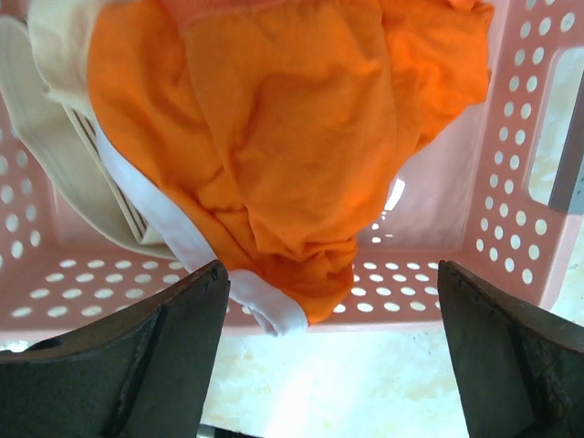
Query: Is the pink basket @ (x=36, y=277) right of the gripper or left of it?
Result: Left for the pink basket @ (x=36, y=277).
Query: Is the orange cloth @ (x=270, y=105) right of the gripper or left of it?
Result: Left for the orange cloth @ (x=270, y=105).
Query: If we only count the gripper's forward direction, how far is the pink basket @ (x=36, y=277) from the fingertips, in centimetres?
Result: 2.9 cm forward.
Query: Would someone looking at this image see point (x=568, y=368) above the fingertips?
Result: No.
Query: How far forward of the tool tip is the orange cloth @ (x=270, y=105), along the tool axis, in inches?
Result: The orange cloth @ (x=270, y=105): 2.8 in.
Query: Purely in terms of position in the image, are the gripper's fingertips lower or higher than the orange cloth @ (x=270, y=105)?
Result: The gripper's fingertips are lower in the image.
